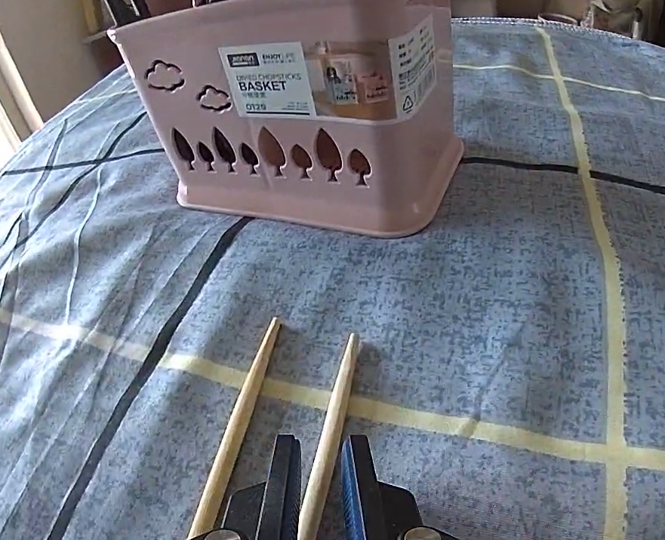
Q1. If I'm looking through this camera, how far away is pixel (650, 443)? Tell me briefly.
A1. Pixel (650, 443) appears at a camera distance of 11.2 cm.

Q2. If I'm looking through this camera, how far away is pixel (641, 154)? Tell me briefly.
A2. Pixel (641, 154) appears at a camera distance of 22.5 cm.

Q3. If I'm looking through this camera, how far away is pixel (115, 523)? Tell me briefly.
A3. Pixel (115, 523) appears at a camera distance of 12.3 cm.

